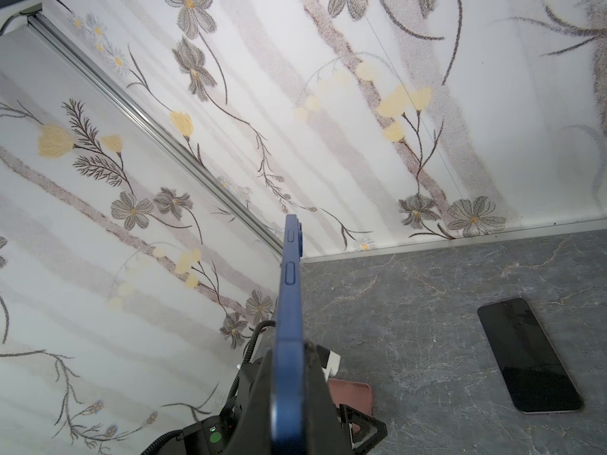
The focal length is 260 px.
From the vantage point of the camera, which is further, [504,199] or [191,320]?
[191,320]

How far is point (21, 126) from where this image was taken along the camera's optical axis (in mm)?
532

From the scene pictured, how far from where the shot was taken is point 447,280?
543 millimetres

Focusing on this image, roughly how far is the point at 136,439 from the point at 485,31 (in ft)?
3.255

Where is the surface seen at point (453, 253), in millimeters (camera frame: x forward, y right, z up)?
(571, 318, -50)

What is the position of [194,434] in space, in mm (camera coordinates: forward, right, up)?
(355, -151, -266)

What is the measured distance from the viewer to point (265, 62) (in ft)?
1.578

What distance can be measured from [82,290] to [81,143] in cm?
33.5

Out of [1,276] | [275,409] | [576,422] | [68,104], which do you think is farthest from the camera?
[68,104]

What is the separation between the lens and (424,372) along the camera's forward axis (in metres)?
0.468

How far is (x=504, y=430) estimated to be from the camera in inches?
14.44

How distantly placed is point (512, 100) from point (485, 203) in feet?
0.642

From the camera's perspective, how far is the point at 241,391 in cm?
37.0

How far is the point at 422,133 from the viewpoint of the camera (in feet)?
1.562

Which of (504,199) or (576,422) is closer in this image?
(576,422)

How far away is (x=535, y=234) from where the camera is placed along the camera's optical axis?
494 mm

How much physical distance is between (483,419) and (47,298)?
0.826 meters

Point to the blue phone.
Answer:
[288, 295]
